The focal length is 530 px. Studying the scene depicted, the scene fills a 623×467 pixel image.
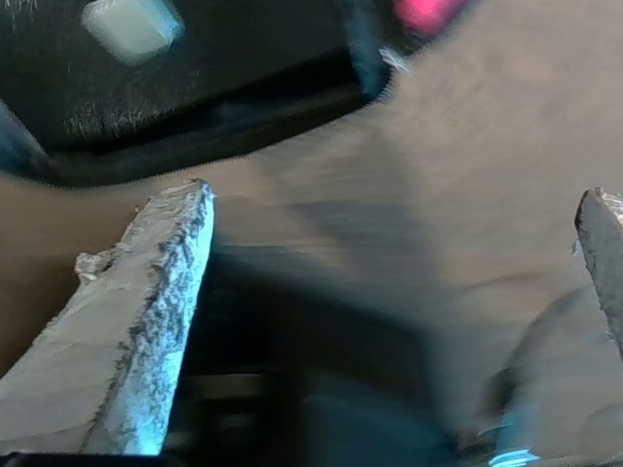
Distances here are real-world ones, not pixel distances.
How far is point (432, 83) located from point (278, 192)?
0.473ft

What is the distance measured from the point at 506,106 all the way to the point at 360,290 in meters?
0.215

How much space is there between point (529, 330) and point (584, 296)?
0.221 feet

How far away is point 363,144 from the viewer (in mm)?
392

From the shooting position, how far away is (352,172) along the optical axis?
16.07 inches

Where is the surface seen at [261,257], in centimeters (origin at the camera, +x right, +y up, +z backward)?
(-4.3, -2.1, -47.1)

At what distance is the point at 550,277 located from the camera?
485 millimetres

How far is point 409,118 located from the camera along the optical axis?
0.377 meters

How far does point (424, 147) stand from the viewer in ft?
1.287

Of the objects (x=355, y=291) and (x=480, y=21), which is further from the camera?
(x=355, y=291)

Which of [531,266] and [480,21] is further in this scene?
[531,266]

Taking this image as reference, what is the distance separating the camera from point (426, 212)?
1.421ft

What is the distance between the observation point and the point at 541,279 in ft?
1.597

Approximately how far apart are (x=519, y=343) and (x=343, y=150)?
316 mm

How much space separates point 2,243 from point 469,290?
0.412m

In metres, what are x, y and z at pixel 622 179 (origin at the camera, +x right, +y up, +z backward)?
(0.251, 0.044, -0.409)

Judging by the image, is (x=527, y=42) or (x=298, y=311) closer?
(x=527, y=42)

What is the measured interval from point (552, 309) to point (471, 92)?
0.269m

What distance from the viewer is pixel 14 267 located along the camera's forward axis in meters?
0.481

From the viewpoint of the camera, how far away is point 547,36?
1.101 ft

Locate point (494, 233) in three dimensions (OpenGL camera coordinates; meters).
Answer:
(0.158, 0.000, -0.448)
